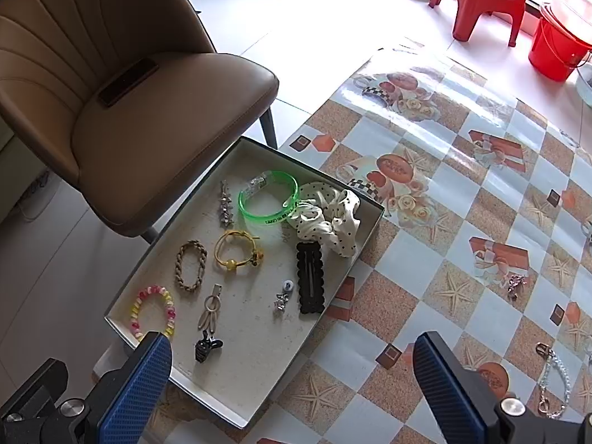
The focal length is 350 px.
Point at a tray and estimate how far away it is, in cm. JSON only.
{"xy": [236, 379], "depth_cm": 35.9}
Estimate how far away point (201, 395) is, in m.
0.35
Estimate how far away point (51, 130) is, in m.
0.60
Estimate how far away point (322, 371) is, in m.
0.36
